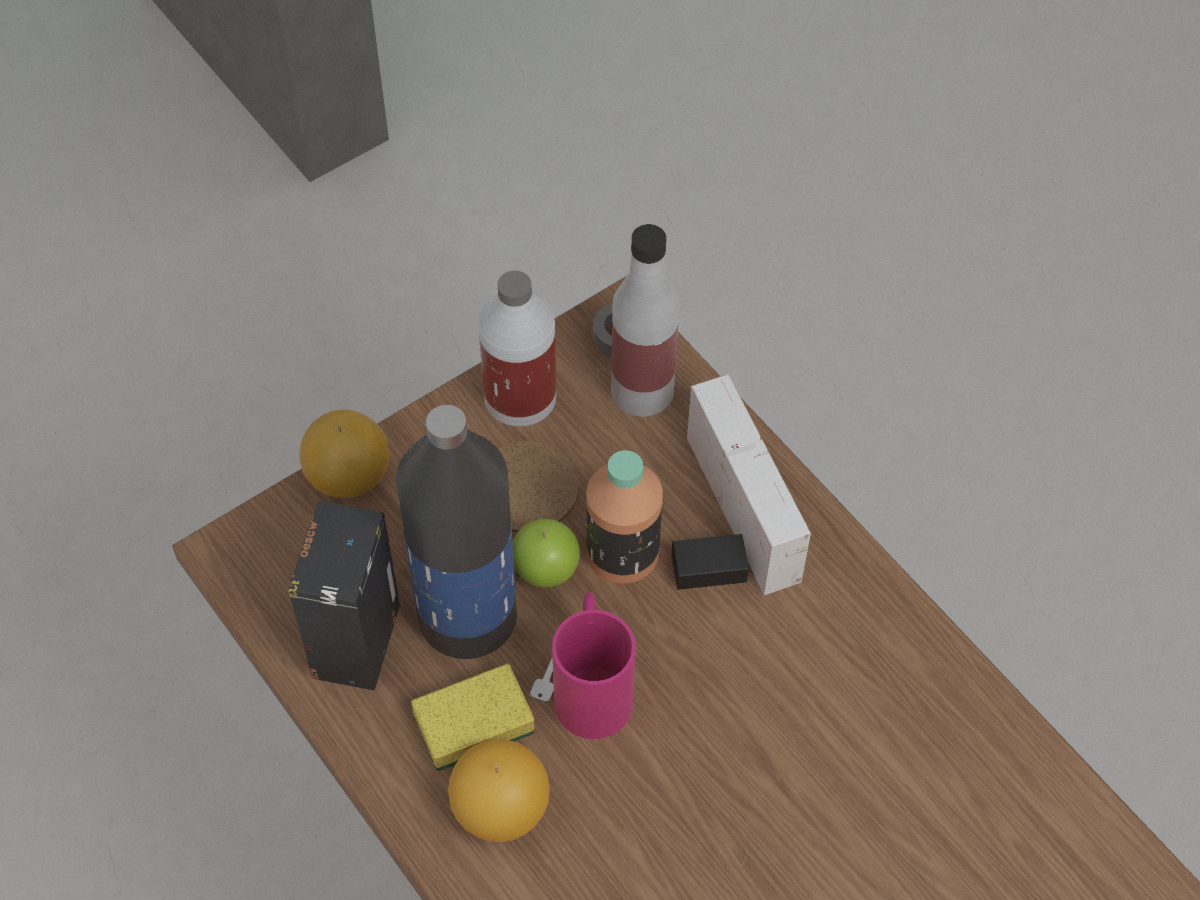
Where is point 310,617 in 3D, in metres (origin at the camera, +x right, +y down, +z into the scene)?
(-0.237, 0.137, 1.581)

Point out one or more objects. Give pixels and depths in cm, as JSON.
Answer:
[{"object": "bottle", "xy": [458, 537], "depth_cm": 151.7}]

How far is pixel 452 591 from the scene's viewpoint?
159.1 cm

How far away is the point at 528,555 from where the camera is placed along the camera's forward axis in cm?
169.4

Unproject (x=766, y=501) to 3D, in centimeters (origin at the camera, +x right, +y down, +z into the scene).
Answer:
(14.5, 4.5, 168.0)

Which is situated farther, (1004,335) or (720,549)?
(1004,335)

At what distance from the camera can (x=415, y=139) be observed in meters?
3.031

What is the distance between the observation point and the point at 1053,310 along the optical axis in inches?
112.51

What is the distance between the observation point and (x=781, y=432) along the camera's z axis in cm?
273.9

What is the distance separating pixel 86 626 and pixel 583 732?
1.137 meters

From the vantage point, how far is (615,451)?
181.2 cm

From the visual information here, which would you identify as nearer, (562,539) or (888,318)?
(562,539)

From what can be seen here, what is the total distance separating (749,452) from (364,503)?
1.179 feet

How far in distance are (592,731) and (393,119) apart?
1.635 metres

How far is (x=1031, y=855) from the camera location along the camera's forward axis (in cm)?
160.1

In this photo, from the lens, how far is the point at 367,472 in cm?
173.7

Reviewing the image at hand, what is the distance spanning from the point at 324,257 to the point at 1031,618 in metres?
1.160
